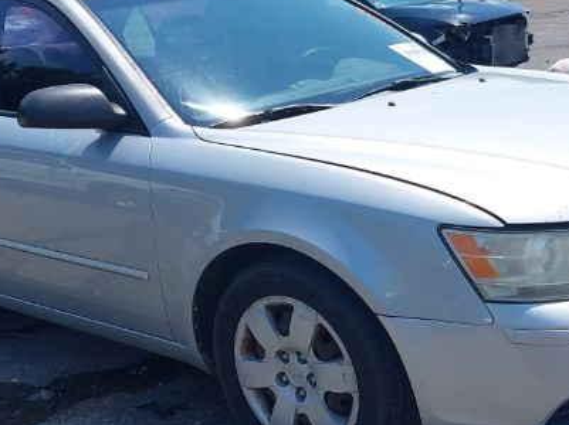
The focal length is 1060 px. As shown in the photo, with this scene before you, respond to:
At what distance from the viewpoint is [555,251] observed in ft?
9.49

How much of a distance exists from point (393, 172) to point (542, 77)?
1.69 meters

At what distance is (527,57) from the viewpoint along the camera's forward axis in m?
13.0

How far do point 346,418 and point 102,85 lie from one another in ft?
5.05

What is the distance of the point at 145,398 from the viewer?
4235 millimetres

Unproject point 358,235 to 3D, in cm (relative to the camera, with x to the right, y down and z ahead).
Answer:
(21, 7, 307)

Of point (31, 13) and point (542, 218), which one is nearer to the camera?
point (542, 218)

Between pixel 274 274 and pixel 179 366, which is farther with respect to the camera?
pixel 179 366

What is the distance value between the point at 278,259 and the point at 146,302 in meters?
0.71

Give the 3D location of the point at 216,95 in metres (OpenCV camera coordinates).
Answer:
(-0.24, -0.42, 3.83)

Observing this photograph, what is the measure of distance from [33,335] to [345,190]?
8.21 feet

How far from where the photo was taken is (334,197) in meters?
3.14

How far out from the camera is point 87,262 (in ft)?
13.0

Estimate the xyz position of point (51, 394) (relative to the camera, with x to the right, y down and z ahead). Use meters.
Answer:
(-0.95, 0.74, 4.36)

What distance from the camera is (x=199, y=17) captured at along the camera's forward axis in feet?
13.7

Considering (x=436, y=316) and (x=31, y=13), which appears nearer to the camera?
(x=436, y=316)

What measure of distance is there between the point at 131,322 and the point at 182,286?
406 millimetres

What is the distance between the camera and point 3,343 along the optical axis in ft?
16.5

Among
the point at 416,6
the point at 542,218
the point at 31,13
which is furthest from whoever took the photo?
the point at 416,6

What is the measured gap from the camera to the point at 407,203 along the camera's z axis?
9.85 ft

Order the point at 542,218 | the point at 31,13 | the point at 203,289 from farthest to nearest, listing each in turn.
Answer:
the point at 31,13 → the point at 203,289 → the point at 542,218

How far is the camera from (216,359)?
141 inches

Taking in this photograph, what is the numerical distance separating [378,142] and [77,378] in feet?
6.19
